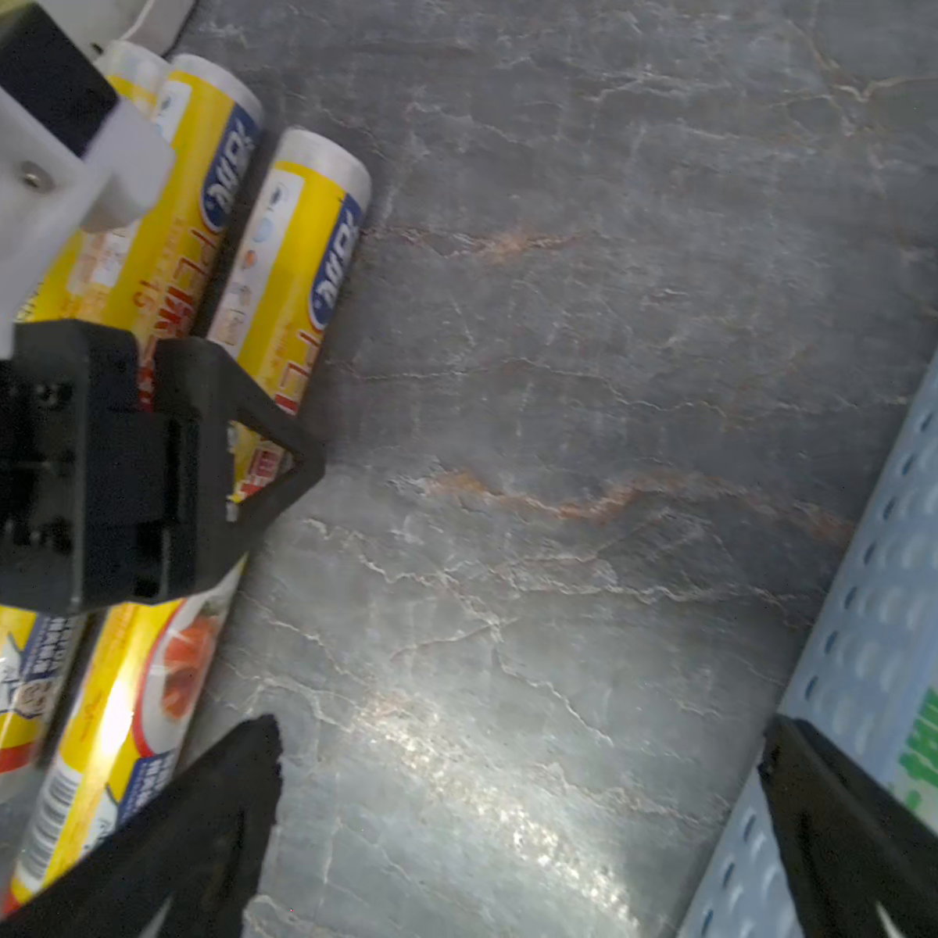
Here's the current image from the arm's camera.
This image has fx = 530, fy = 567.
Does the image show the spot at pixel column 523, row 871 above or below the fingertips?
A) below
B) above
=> A
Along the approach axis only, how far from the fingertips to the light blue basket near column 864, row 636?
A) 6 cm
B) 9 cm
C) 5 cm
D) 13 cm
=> C
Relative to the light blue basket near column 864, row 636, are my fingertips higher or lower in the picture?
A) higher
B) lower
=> B
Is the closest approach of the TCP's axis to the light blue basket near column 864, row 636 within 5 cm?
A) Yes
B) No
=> B
